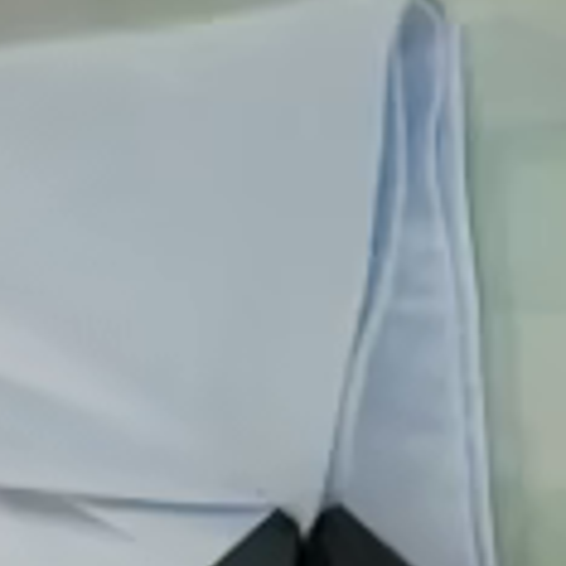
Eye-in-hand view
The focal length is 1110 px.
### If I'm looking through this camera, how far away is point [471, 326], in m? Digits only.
0.230

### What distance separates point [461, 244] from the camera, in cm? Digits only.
22.5

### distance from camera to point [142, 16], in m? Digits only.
0.248

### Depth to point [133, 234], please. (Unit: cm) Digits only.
25.1

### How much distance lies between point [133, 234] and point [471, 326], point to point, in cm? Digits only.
7.9

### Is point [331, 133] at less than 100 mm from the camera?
no

